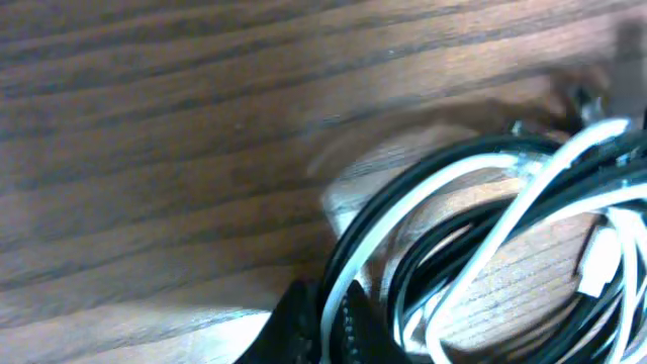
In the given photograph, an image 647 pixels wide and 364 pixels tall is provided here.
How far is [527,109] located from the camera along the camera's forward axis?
0.308 feet

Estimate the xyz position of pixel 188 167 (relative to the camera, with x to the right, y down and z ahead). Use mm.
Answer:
(-33, -4, 78)

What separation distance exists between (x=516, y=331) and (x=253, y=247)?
0.346ft

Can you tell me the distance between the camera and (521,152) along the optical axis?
0.094 meters

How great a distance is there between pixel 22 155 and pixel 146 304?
0.045m

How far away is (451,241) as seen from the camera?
0.101 m

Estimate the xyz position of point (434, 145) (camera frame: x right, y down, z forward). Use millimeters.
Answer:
(30, -10, 91)

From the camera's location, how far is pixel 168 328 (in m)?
0.090

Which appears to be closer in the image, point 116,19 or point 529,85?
point 116,19

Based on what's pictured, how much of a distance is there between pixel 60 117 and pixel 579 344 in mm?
183

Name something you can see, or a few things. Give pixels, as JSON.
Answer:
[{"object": "white strand", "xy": [399, 211]}]

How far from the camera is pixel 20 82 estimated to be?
0.065 metres

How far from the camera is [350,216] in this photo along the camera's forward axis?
9.2 cm

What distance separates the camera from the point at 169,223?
8.1cm

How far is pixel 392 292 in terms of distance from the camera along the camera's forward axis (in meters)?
0.101

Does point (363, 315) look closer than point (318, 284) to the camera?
Yes

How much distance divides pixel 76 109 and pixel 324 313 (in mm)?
78

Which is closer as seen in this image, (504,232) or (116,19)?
(116,19)
